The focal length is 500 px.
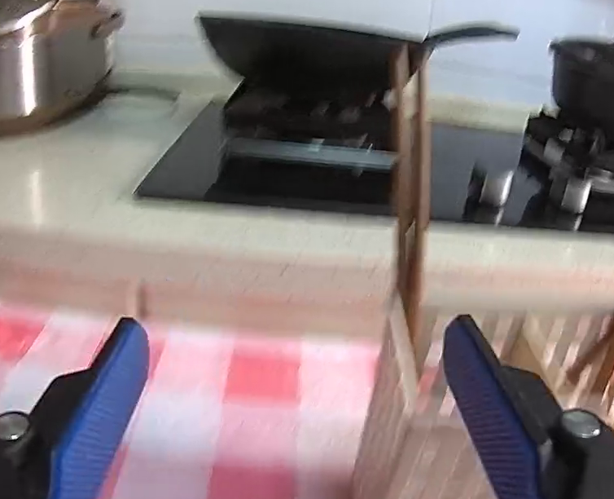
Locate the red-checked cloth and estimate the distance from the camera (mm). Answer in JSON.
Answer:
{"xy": [234, 494], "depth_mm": 286}

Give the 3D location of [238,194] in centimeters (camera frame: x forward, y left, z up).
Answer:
(45.7, 6.3, 5.0)

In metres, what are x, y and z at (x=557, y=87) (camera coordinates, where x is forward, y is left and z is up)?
(0.641, -0.367, 0.227)

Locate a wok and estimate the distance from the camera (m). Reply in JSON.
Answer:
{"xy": [300, 46], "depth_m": 0.492}

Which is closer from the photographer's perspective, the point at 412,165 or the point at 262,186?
the point at 412,165

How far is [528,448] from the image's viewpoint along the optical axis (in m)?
0.074

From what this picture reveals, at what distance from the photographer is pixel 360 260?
14.86 inches

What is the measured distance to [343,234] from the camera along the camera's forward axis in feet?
1.363

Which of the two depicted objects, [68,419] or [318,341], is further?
[318,341]

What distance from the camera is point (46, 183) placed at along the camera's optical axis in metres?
0.448

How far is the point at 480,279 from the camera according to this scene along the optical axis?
0.384 metres

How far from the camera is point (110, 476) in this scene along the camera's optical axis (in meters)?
0.280

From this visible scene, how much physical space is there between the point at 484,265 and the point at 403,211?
0.204m

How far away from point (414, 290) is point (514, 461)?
14.5cm

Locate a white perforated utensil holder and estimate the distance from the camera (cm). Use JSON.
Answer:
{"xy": [414, 445], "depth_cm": 17.8}

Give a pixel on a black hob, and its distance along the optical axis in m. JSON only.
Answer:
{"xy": [300, 160], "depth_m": 0.561}

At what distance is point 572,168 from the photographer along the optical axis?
0.613m

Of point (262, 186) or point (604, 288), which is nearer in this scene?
point (604, 288)

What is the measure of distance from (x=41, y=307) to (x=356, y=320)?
28.3cm

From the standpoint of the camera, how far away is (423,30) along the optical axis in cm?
85.0

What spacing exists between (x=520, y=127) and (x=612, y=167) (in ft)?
1.073
